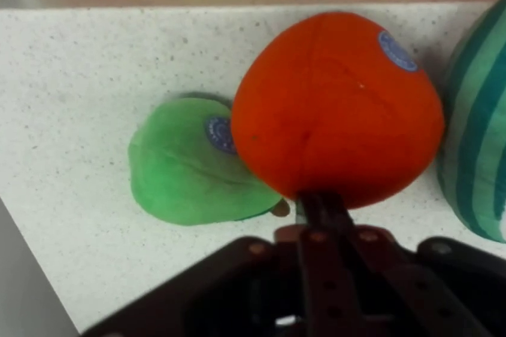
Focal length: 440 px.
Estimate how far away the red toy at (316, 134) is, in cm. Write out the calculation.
Physical span ≈ 7.0 cm
Endpoints: (265, 182), (405, 52)
Span in pixels = √((405 - 265)² + (182 - 52)²) = 191 px
Distance = focal length × physical span / span in pixels = 440 × 7.0 / 191 = 16.1 cm
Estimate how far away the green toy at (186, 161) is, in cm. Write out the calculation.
Physical span ≈ 6.5 cm
Endpoints: (155, 108), (222, 221)
Span in pixels = √((222 - 155)² + (221 - 108)²) = 131 px
Distance = focal length × physical span / span in pixels = 440 × 6.5 / 131 = 21.8 cm
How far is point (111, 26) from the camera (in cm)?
22.3
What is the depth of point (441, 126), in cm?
16.2
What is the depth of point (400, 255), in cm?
11.7
